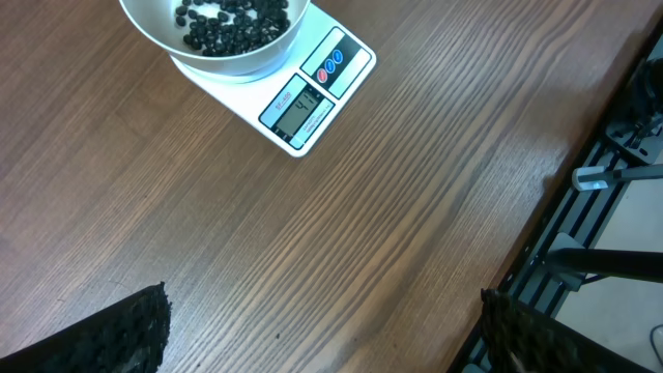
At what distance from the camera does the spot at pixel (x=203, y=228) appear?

It's about 13.9 inches away.

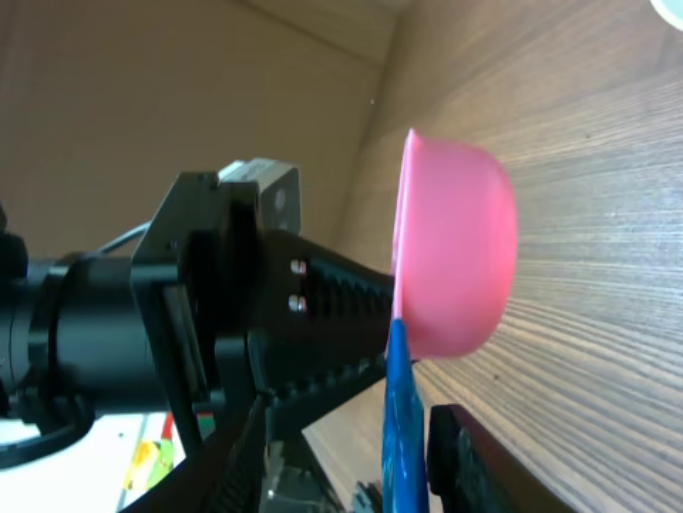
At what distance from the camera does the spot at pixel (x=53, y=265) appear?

It's about 6.2 inches away.

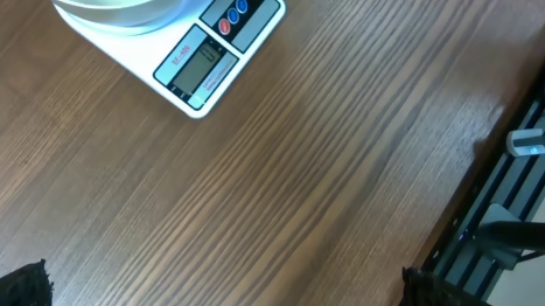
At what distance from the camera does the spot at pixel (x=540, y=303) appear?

It's about 15.9 inches away.

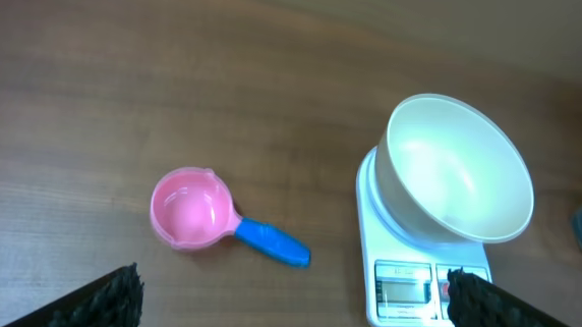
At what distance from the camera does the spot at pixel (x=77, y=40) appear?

It's about 16.2 inches away.

